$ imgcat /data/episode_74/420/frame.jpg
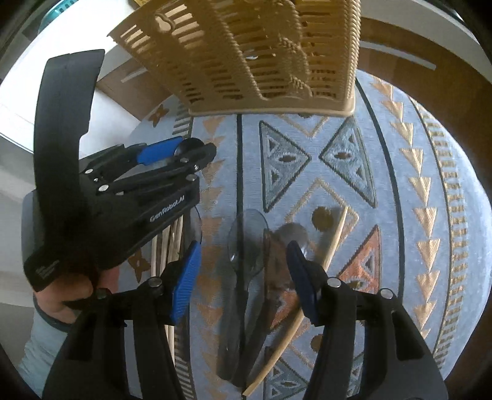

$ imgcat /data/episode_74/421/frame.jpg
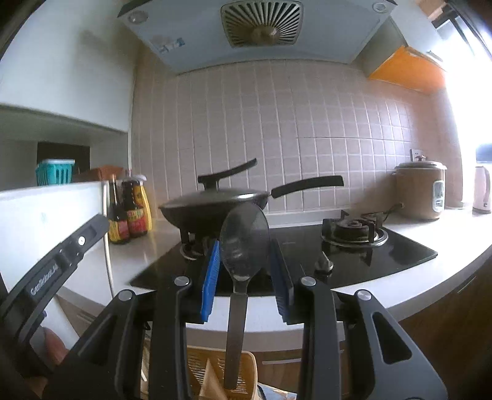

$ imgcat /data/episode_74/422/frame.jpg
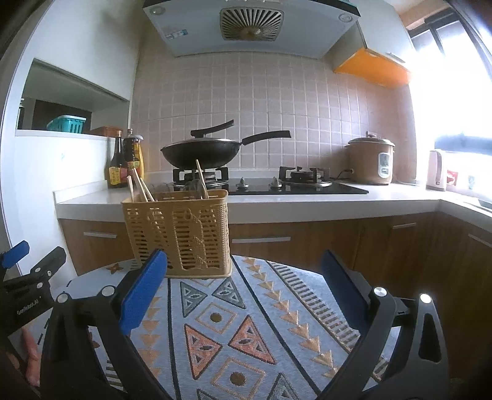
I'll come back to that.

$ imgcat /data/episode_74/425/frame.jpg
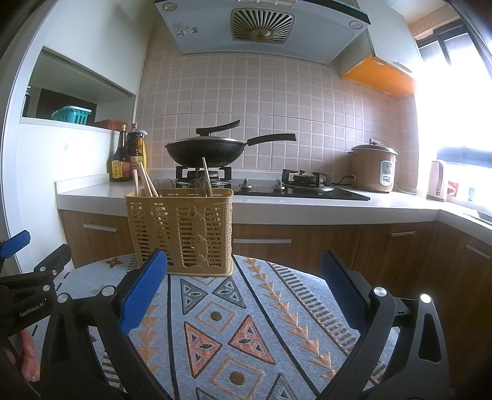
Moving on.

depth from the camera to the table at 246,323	211 millimeters
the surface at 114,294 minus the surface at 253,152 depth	-918 millimeters
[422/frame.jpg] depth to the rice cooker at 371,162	773 millimeters
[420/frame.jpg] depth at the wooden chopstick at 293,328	118 millimeters
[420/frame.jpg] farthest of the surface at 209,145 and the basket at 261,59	the surface at 209,145
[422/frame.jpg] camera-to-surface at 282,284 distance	291 millimeters
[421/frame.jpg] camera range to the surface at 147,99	769 millimeters
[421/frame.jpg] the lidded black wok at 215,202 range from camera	392 millimeters
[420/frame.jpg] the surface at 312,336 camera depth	113 millimeters
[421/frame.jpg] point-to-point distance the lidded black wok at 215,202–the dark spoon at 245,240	272 millimeters
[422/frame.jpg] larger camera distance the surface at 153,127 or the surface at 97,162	the surface at 153,127
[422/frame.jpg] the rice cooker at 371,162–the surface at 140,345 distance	1041 millimeters
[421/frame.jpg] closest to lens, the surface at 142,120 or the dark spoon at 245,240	the dark spoon at 245,240
